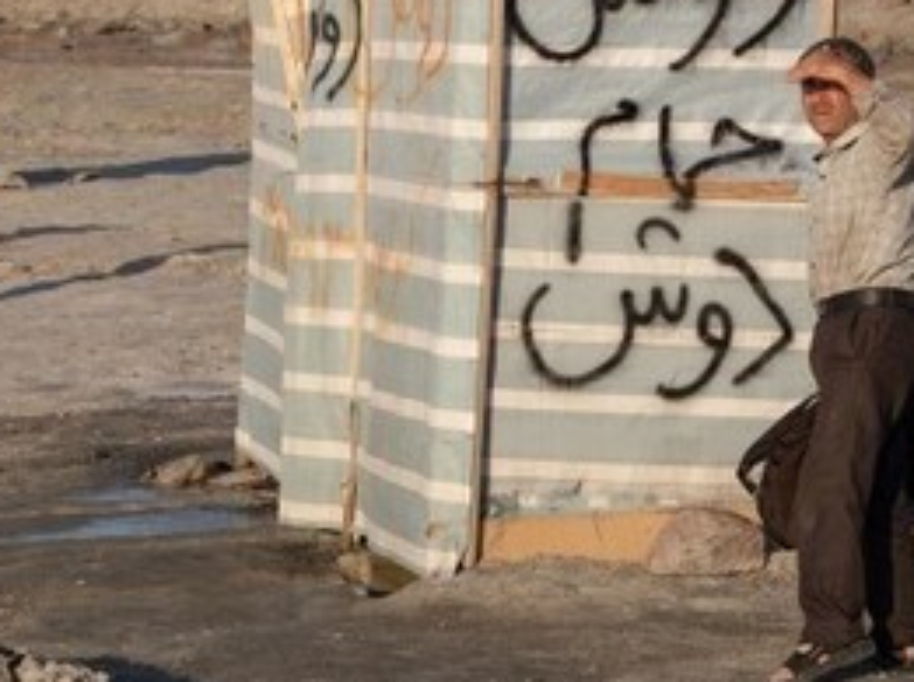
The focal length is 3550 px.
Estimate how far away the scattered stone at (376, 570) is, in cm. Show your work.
Endpoints: (337, 555), (405, 588)
Actual size ≈ 24.2 cm
Size in the image = √((405 − 337)² + (588 − 555)²) = 76 px
Distance = focal length × actual size ÷ size in the image = 3550 × 24.2 ÷ 76 = 1130.4 cm
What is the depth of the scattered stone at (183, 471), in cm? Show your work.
Endpoints: (144, 480), (231, 463)
Actual size ≈ 32.9 cm
Size in the image = √((231 − 144)² + (480 − 463)²) = 89 px
Distance = focal length × actual size ÷ size in the image = 3550 × 32.9 ÷ 89 = 1312.3 cm
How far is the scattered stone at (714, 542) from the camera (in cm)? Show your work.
Endpoints: (649, 549), (769, 552)
Actual size ≈ 37.1 cm
Size in the image = √((769 − 649)² + (552 − 549)²) = 120 px
Distance = focal length × actual size ÷ size in the image = 3550 × 37.1 ÷ 120 = 1097.5 cm
